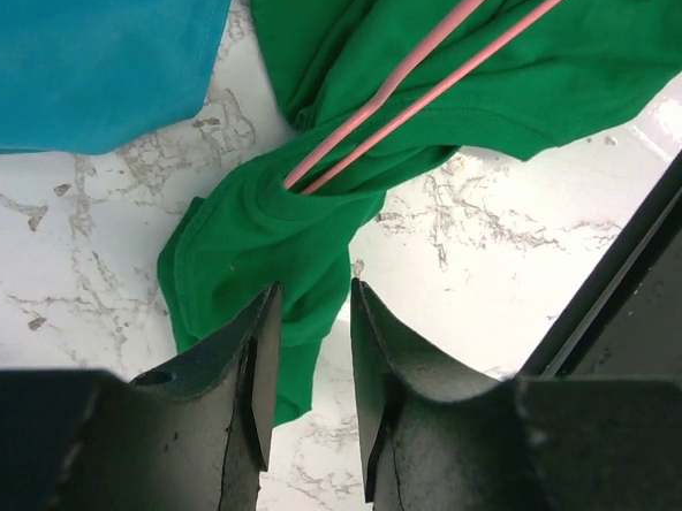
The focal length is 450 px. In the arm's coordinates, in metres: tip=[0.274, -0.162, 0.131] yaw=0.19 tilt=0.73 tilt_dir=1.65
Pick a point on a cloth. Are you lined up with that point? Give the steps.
Cloth: at (338, 21)
Spot straight below the gripper: (300, 250)
Error right in the picture ≈ 0.023 m
Error up in the picture ≈ 0.120 m
Picture right, in the arm's axes = (cos(yaw), sin(yaw)) = (cos(0.19), sin(0.19)) = (0.982, 0.189)
Picture up, in the arm's axes = (-sin(yaw), cos(yaw)) = (-0.189, 0.982)
Move = error right × picture right + error up × picture up = 0.023 × (0.982, 0.189) + 0.120 × (-0.189, 0.982) = (0.000, 0.122) m
Goal = tip + move = (0.274, -0.162) + (0.000, 0.122) = (0.274, -0.040) m
Length of the move = √(0.000² + 0.122²) = 0.122 m
Lined up (within 0.02 m)? 0.122 ≥ 0.02, so no
